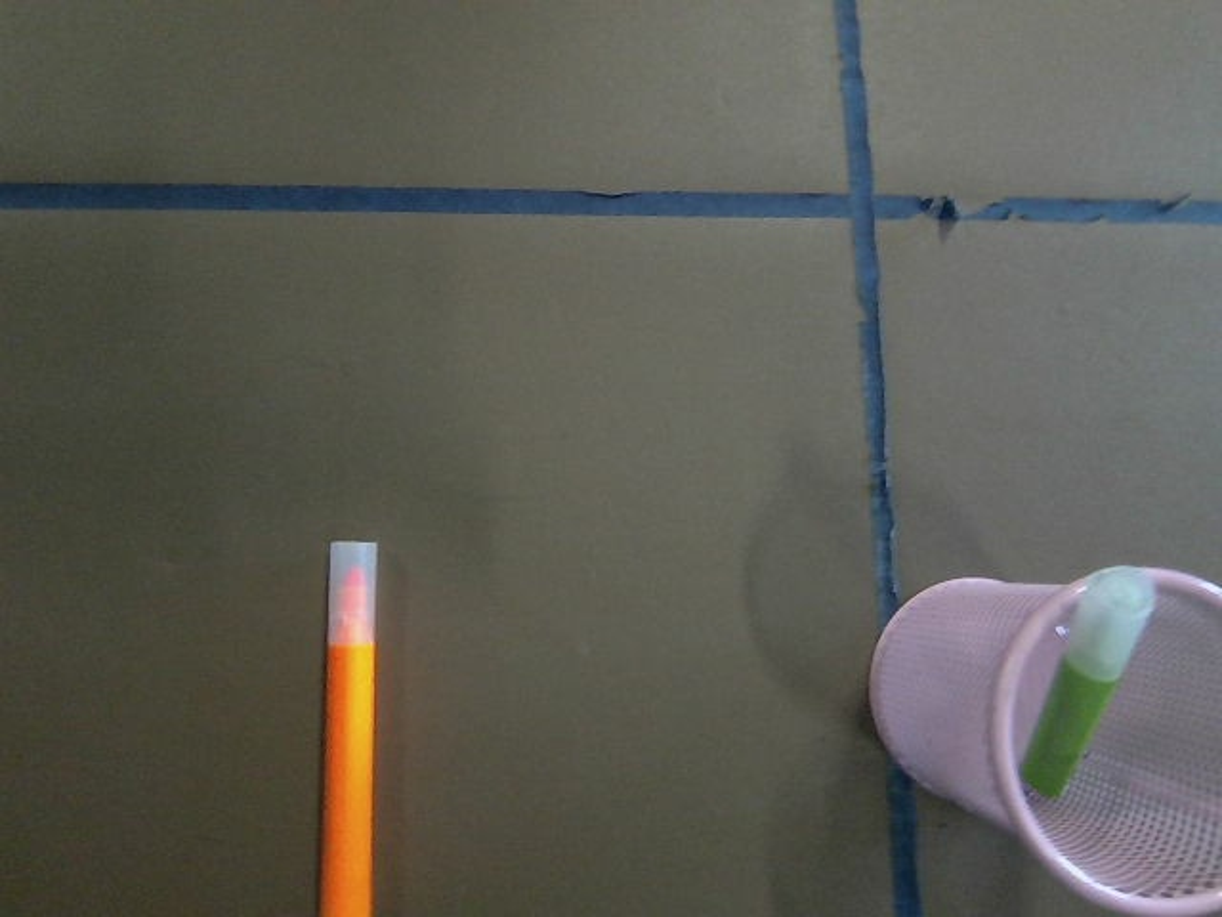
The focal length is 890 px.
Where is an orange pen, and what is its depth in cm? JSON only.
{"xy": [346, 883], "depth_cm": 29.8}
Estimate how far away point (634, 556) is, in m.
0.33
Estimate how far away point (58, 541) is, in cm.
31.2
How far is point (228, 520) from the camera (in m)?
0.32
